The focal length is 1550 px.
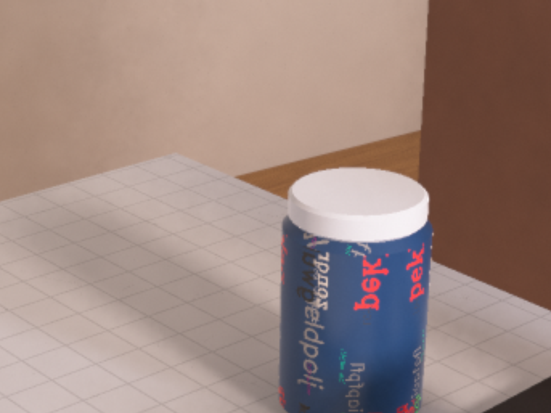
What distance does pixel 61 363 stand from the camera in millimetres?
908

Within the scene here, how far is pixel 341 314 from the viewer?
31.62 inches

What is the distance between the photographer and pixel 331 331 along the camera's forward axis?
0.808 meters

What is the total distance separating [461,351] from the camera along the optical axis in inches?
36.73

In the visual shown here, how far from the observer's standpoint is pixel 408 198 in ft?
2.659

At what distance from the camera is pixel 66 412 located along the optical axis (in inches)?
33.64

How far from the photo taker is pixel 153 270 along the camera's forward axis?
103.4 centimetres

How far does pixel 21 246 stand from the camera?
1.068 m
